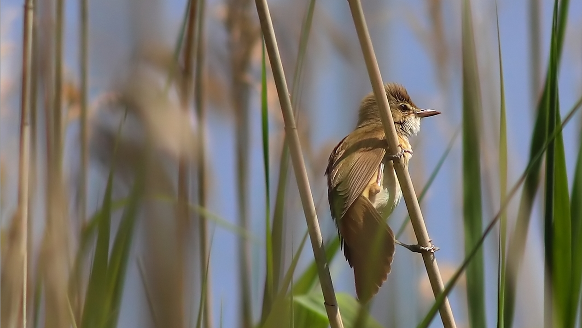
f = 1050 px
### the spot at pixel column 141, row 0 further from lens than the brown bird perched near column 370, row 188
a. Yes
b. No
b

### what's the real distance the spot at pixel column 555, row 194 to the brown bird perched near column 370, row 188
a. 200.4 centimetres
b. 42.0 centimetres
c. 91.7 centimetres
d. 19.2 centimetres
d

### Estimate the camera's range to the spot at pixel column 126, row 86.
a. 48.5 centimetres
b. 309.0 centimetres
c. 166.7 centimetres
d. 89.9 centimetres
a

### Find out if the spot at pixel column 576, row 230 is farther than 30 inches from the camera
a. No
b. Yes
a

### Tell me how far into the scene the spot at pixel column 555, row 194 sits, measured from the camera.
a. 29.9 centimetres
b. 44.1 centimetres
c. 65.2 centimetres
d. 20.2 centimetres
c

